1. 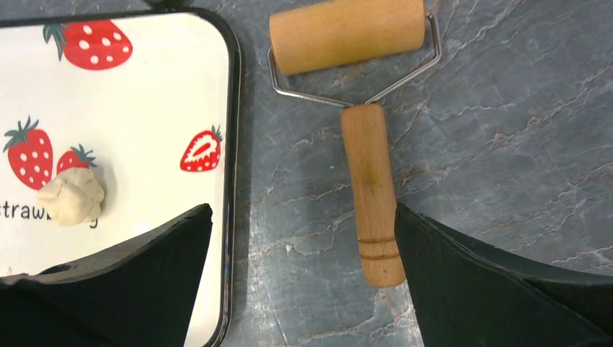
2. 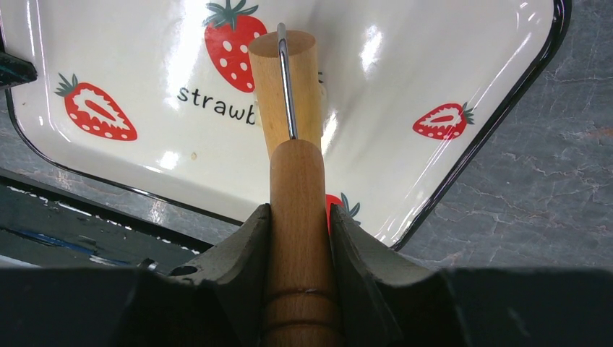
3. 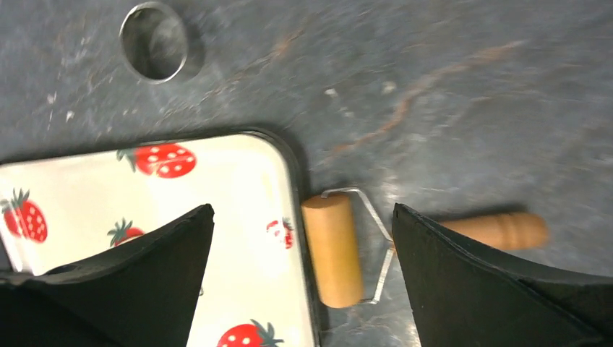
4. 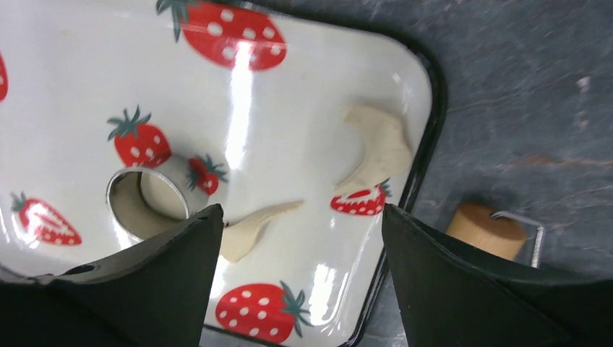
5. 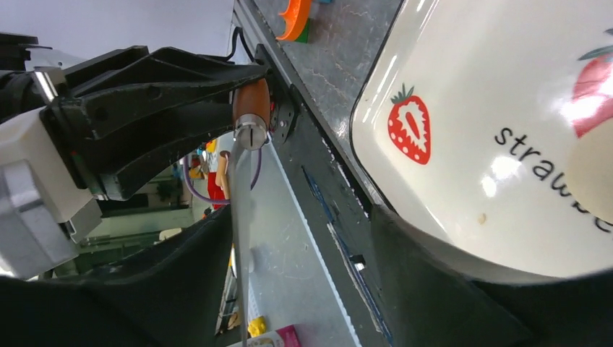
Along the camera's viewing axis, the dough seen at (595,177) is 15.6 centimetres out.
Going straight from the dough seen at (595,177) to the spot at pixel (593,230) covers 2.8 centimetres.
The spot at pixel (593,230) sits 15.9 centimetres from the camera.
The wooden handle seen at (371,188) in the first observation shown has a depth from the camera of 19.3 centimetres.
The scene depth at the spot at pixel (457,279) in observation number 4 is 7.5 centimetres.
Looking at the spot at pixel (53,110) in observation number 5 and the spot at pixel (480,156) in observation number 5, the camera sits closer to the spot at pixel (53,110) in observation number 5.
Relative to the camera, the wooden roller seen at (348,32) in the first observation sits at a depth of 18.9 centimetres.
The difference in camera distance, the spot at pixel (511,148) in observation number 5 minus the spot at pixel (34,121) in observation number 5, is 3.8 centimetres.
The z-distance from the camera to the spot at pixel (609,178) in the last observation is 15.2 centimetres.
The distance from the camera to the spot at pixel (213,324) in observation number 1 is 23.3 centimetres.
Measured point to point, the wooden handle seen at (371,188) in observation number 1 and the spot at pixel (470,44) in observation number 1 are 12.2 centimetres apart.
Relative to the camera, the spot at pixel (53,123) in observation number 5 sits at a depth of 16.0 centimetres.
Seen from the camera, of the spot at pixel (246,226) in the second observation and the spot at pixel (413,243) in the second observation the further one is the spot at pixel (413,243) in the second observation.
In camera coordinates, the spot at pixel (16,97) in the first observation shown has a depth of 27.4 centimetres.
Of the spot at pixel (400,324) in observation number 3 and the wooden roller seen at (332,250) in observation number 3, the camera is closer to the wooden roller seen at (332,250) in observation number 3.
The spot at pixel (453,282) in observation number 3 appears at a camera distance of 8.7 centimetres.
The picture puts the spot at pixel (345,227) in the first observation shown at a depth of 22.2 centimetres.
